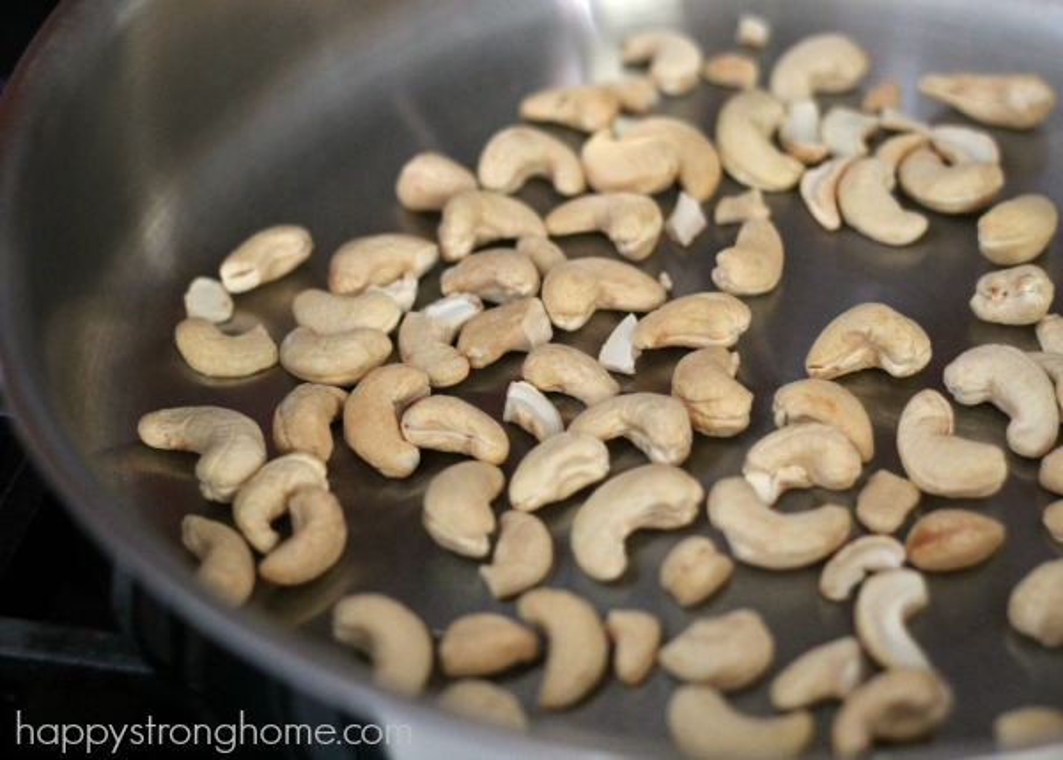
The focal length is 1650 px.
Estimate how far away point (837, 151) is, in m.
0.39
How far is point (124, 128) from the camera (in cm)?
36.2
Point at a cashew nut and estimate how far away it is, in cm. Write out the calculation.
Location: (775, 528)
Edge pixels: (709, 511), (844, 542)
Apparent span = sqrt((844 - 709)^2 + (542 - 511)^2) = 139 px
Physical span: about 2.5 cm
Distance from the camera = focal length * physical span / apparent span = 1650 * 2.5 / 139 = 29.7 cm
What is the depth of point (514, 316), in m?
0.34
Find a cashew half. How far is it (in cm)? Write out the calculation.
Location: (631, 514)
Edge pixels: (574, 555), (690, 475)
Apparent span = sqrt((690 - 574)^2 + (555 - 475)^2) = 141 px
Physical span: about 2.5 cm
Distance from the camera = focal length * physical span / apparent span = 1650 * 2.5 / 141 = 29.3 cm
